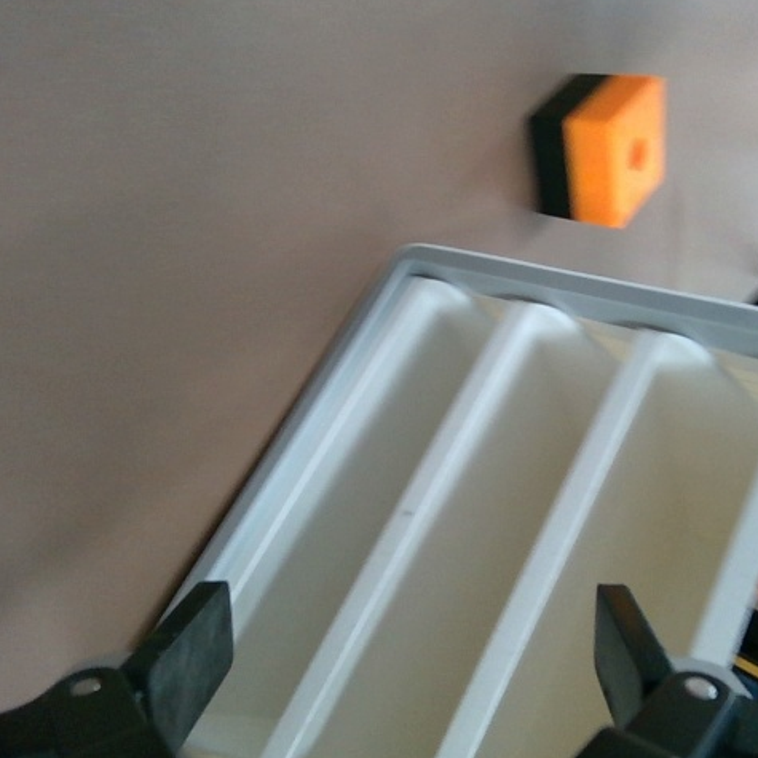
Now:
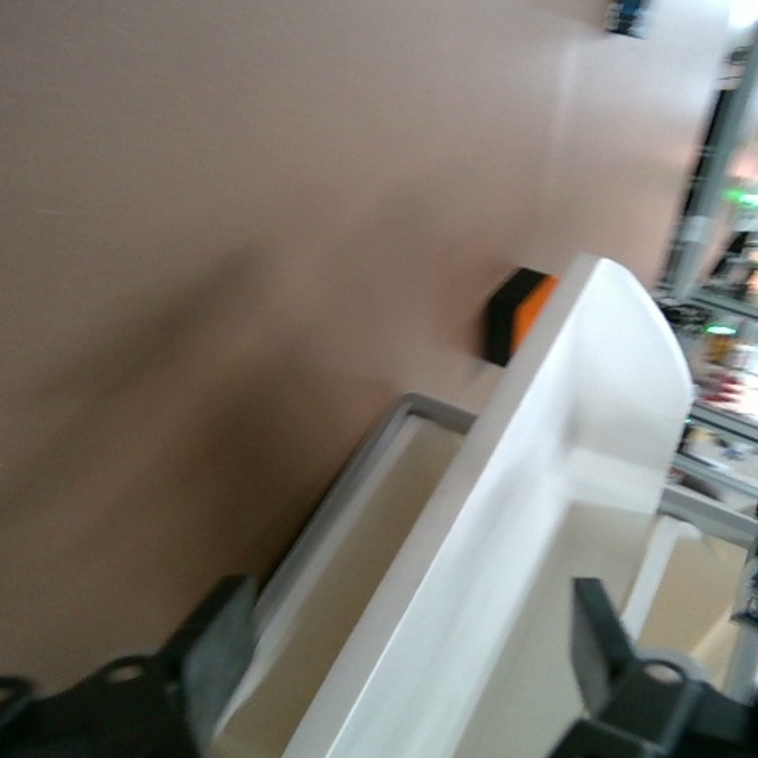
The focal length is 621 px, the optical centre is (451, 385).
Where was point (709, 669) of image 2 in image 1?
out of view
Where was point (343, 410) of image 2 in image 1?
[298, 269]
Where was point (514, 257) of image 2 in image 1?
[563, 61]
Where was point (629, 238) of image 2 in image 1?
[747, 53]
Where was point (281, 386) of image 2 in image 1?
[155, 223]
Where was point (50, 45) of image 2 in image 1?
out of view
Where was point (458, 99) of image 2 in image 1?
out of view
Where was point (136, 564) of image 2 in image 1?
out of view
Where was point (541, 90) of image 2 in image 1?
out of view
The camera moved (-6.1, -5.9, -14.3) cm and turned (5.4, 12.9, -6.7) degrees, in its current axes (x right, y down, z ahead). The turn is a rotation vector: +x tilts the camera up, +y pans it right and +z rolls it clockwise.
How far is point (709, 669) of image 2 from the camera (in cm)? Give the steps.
In image 1: out of view, so can't triangulate
Depth by eye: about 40.0 cm
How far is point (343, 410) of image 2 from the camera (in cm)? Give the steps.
In image 1: (298, 269)
Lens distortion: small
Corrected for the turn = (298, 269) rotated by (-5.4, -12.9, 6.7) degrees = (155, 295)
Disparity in x = 155 - 343 = -188 px
Pixels from centre = 155 - 451 = -296 px
Depth = (focal length * move right - pixels from centre * move ahead) / disparity = (621 * (-6.1) - (-296) * (-14.3)) / (-188) = (-3788.1 - 4232.8) / (-188) = -8020.9 / (-188) = 42.7 cm
